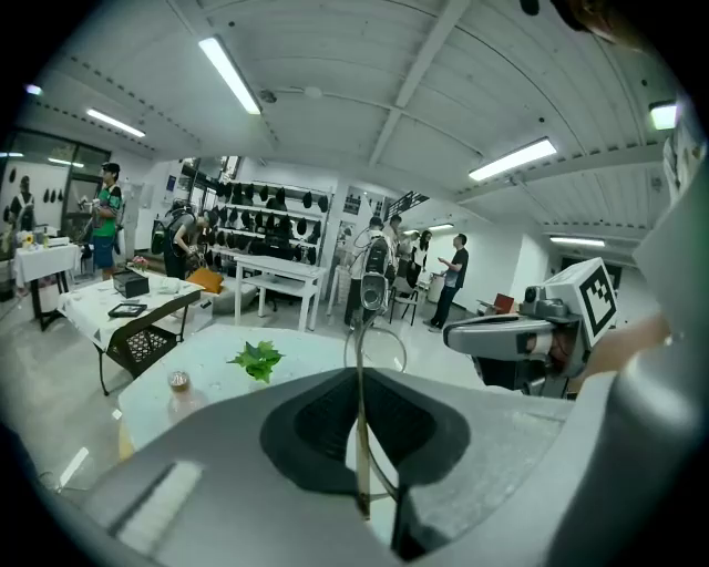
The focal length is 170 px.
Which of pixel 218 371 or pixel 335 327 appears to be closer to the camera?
pixel 218 371

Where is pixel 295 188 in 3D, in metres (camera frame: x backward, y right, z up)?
(-2.268, -0.933, 1.479)

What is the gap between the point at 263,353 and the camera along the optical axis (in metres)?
0.294

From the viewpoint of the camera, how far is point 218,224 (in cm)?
220.1

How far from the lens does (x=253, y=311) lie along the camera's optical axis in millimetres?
1974

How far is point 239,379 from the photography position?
28.9cm

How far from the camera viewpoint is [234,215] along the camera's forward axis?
2198mm

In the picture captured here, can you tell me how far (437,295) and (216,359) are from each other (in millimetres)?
4370

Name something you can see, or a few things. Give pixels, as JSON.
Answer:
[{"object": "glasses", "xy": [358, 433]}]

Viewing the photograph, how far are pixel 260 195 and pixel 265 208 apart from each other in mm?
222

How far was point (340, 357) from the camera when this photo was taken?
0.480 meters

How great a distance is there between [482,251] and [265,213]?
14.957 ft

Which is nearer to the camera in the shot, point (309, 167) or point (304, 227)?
point (304, 227)

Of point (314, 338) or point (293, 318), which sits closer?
point (314, 338)

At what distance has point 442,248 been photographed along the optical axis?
4941mm

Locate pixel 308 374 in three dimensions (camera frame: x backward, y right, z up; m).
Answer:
(-0.373, -0.117, -0.219)

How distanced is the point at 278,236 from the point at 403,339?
7.019ft

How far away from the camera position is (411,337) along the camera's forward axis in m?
2.378
